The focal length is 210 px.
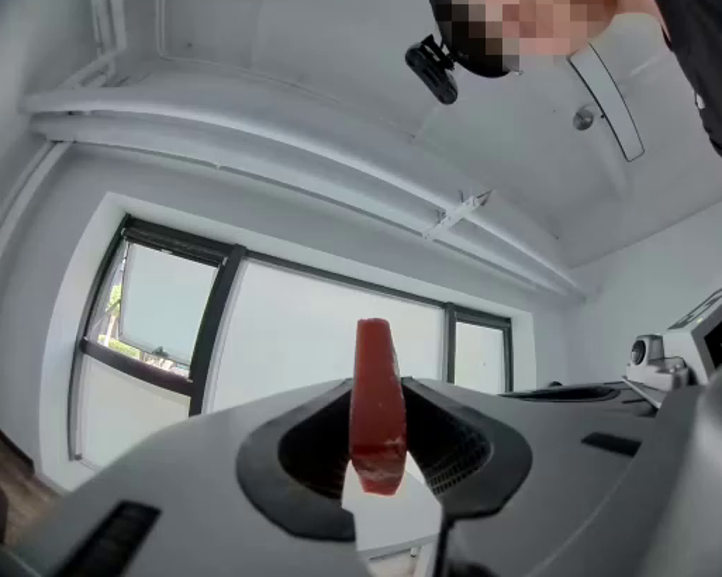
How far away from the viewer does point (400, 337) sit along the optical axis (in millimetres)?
1538

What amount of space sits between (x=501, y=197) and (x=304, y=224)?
2.113 metres

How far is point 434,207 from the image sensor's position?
1.060m

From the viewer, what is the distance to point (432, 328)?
1.650 metres

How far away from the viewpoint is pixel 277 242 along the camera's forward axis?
3.651 feet

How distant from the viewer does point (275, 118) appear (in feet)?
2.145

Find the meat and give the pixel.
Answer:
[377, 393]

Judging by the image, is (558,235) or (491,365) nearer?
(491,365)

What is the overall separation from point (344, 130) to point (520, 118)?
141.8 cm

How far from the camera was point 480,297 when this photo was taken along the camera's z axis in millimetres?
1462

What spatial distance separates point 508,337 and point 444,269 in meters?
1.159

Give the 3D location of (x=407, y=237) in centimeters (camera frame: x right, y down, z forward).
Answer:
(29.4, -32.7, 130.1)

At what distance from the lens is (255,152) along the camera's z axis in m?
0.792

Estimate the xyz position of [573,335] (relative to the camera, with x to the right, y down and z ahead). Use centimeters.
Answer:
(244.2, 60.1, 177.6)

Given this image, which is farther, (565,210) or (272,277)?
(565,210)

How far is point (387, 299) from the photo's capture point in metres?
1.580

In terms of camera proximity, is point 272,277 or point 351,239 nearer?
point 351,239

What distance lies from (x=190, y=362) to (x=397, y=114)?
7.683 ft
